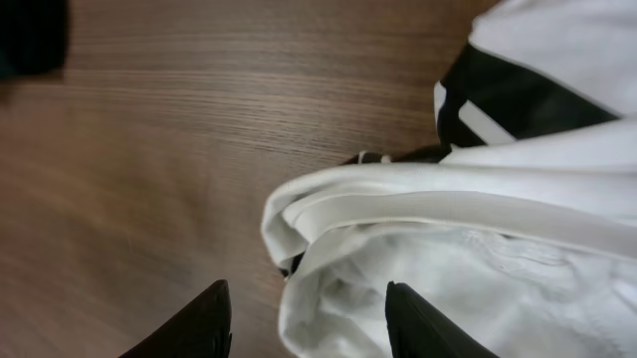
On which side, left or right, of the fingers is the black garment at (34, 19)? For the black garment at (34, 19), it's left.
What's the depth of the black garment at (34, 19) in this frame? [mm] The black garment at (34, 19) sits about 264 millimeters away.
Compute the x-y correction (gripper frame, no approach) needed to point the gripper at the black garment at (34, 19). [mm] To center the black garment at (34, 19) on the tool axis, the gripper moves 233 millimeters left and 81 millimeters up.
